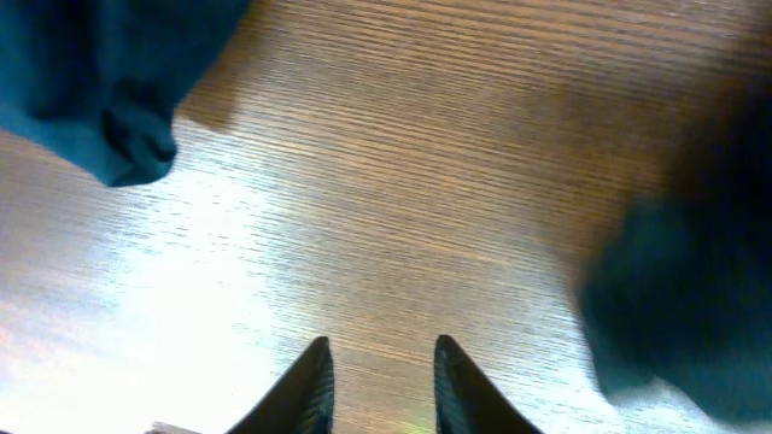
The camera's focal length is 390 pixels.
Input: Would shoving the fabric at x=677, y=300 rightward bring it closer to the middle of the picture?
Output: No.
Input: To set a sponge in the opposite half of the image from the part of the dark blue garment at x=105, y=59, should the robot put it in the left or right half?
Output: Right.
Input: If the camera had to dodge the fabric at x=677, y=300, which way should it dodge, right or left?
Output: Left.
